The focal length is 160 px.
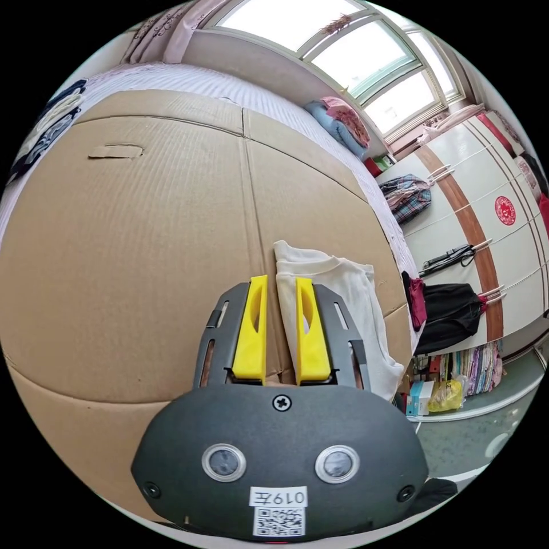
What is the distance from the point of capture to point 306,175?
473 millimetres

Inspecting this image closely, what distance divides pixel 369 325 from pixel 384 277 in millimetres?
330

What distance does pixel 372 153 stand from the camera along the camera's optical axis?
1.968 meters

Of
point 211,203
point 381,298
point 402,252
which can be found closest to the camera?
point 211,203

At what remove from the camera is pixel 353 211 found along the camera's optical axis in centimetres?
59.7

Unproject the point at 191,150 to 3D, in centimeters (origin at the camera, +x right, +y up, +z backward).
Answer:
(-18.6, 27.7, -25.4)

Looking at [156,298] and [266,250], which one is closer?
[156,298]

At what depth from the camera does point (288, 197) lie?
37.2cm

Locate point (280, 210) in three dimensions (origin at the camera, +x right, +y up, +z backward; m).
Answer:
(0.007, 0.148, -0.337)

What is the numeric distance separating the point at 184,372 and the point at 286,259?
0.227 meters

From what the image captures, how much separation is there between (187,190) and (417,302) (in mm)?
1290

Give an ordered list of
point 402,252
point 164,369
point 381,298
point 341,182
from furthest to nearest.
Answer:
point 402,252 → point 341,182 → point 381,298 → point 164,369

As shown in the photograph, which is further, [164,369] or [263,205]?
[263,205]

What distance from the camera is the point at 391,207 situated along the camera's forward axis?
178.7 centimetres

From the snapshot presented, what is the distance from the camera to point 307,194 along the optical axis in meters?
0.430

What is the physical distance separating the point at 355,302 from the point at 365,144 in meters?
2.107

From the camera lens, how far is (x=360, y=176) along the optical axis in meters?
1.074

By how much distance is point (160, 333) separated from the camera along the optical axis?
0.503 ft

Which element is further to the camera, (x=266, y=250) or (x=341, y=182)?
(x=341, y=182)

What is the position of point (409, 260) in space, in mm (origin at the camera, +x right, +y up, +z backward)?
(1116, 149, -1090)

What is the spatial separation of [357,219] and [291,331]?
0.570m

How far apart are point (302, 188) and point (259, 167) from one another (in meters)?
0.140

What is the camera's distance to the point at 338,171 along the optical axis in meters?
0.701
